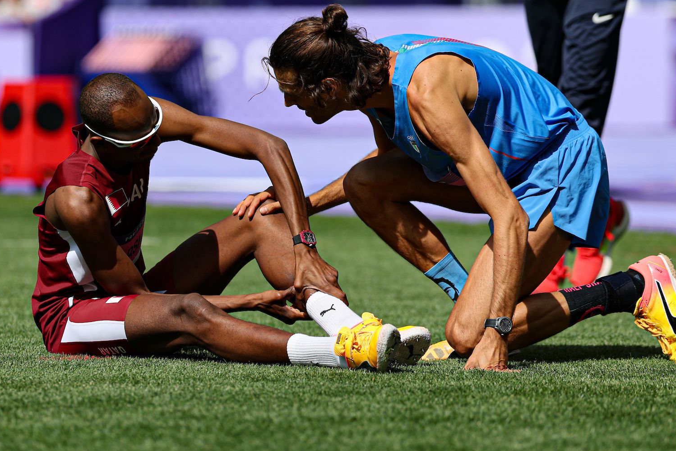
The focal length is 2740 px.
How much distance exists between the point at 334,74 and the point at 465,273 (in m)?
1.37

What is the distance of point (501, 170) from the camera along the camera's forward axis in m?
8.05

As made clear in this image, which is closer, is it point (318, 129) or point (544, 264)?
point (544, 264)

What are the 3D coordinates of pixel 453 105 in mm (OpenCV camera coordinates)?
(309, -321, 7321)

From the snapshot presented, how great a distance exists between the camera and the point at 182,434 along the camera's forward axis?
19.3ft

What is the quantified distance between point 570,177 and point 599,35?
3326 mm

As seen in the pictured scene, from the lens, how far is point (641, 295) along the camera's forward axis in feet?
27.1

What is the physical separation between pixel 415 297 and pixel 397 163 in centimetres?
345

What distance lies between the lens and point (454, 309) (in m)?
7.91

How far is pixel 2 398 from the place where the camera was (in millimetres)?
6702

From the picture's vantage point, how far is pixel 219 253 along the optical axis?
8.51 meters

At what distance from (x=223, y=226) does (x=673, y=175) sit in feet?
60.2

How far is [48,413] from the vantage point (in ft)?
20.7

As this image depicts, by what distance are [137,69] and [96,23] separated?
2.40 metres

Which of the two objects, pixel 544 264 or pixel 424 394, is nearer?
pixel 424 394

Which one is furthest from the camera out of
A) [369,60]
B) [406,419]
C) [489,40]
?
[489,40]

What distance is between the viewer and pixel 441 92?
734cm

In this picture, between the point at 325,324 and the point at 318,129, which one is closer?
the point at 325,324

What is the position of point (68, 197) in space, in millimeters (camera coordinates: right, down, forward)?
(-741, -77, 7541)

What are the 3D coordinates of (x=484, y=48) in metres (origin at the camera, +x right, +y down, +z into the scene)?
(0.43, -0.52, 8.11)

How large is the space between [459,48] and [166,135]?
88cm

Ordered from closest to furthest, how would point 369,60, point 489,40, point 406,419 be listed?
point 406,419 → point 369,60 → point 489,40

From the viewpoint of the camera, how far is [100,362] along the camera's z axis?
7786mm
